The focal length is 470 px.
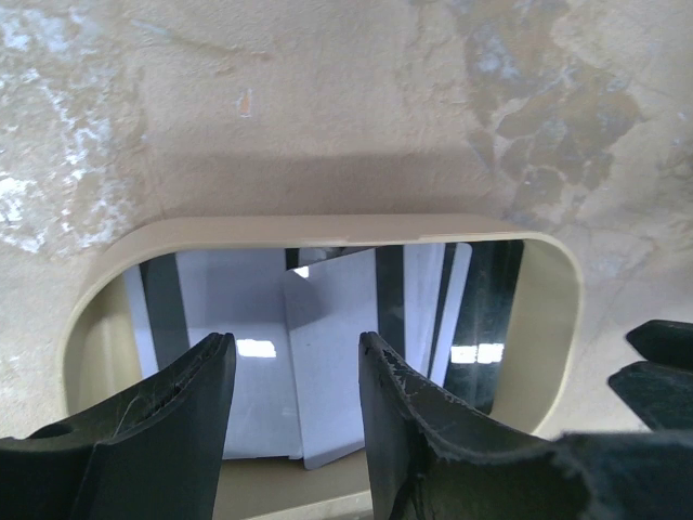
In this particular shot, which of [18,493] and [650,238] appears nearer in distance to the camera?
[18,493]

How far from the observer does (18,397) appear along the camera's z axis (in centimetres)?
15.7

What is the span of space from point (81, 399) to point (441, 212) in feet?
0.506

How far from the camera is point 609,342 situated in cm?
27.7

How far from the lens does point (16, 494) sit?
43 millimetres

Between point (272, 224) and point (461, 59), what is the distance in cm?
10.3

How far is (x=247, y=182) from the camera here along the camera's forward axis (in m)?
0.168

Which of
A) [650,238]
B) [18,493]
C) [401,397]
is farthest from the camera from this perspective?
[650,238]

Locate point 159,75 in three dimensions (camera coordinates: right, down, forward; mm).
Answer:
(-60, -59, 146)

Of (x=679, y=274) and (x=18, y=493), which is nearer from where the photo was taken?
(x=18, y=493)

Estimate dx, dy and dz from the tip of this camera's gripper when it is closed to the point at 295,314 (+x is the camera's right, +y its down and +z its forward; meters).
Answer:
(-0.002, -0.007, 0.015)

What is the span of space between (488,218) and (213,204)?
0.375 feet

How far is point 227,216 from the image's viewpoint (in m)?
0.166

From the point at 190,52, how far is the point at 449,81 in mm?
100

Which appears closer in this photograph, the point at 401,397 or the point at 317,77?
the point at 401,397

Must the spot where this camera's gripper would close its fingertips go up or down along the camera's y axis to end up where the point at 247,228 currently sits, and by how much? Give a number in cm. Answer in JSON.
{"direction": "up", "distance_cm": 3.7}

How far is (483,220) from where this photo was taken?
0.196 m

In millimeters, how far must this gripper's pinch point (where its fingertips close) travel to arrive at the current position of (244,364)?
28

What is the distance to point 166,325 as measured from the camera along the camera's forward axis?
15.5cm

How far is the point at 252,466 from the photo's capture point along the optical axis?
0.178m

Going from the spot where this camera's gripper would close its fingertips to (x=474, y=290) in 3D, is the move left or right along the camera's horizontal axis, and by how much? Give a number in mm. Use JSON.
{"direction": "right", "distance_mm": 69}

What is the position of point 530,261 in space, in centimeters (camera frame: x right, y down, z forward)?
(7.5, 0.1, 19.6)

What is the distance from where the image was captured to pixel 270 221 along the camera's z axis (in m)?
0.160

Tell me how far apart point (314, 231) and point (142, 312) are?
0.064 meters

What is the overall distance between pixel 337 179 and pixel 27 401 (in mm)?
140

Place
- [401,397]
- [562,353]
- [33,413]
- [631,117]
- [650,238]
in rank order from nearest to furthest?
[401,397] < [33,413] < [562,353] < [631,117] < [650,238]

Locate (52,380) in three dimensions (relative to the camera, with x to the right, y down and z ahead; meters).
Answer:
(-0.106, 0.044, 0.160)
